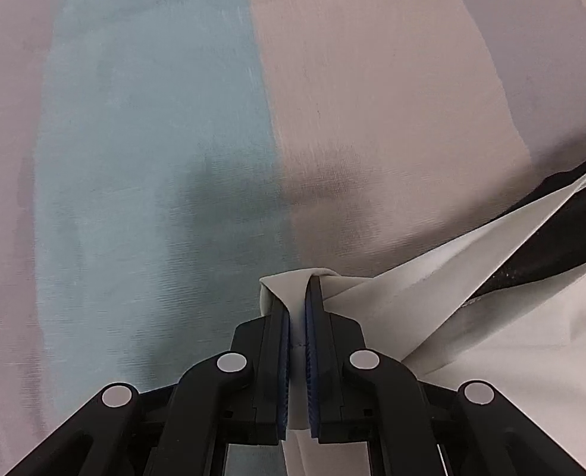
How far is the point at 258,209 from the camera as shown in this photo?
0.186 metres

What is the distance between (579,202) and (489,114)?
76 mm

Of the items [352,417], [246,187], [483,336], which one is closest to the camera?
[352,417]

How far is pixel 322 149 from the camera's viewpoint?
190mm

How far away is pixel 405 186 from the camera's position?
187mm

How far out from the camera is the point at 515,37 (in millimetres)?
195

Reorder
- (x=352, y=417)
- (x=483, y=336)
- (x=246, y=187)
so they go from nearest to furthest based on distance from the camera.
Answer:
(x=352, y=417) < (x=483, y=336) < (x=246, y=187)

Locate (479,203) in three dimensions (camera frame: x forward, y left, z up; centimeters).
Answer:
(18.4, -10.3, 1.7)

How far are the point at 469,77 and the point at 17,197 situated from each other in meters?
0.297

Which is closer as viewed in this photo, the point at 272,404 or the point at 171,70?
the point at 272,404

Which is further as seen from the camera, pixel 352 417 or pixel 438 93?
pixel 438 93

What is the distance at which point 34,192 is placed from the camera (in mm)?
188

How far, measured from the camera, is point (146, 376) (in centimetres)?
17.1

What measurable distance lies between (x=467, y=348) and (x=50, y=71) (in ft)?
1.013

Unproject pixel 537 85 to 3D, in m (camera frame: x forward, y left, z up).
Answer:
(0.189, -0.164, 0.098)

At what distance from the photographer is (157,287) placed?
0.591ft

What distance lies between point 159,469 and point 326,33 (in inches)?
8.92

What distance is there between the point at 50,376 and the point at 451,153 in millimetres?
266

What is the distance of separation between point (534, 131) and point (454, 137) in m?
0.058

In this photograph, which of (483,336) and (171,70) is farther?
(171,70)

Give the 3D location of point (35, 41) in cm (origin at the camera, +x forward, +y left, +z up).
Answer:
(20.2, 20.2, 14.7)

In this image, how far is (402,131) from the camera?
0.627ft

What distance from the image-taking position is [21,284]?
0.179 meters
